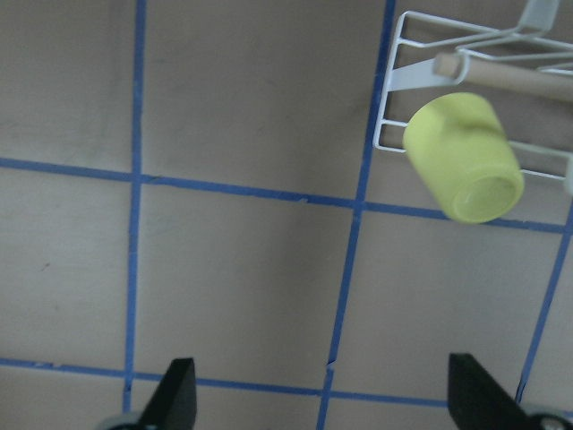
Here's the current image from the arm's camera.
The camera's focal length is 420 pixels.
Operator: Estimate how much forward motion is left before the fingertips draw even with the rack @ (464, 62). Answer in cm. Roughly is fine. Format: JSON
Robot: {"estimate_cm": 11}
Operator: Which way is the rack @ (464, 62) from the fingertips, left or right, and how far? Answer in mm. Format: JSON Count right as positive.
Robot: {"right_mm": 94}
